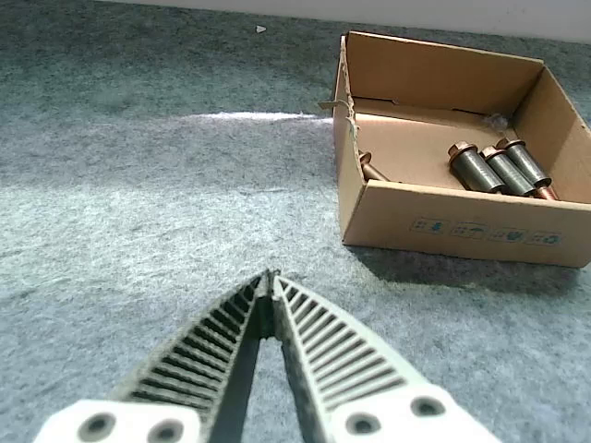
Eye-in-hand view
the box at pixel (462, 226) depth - 22.3 cm
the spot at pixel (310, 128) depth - 30.6 cm
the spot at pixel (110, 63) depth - 32.2 cm
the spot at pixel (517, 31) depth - 45.4 cm
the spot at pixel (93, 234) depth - 22.1 cm
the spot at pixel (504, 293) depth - 23.5 cm
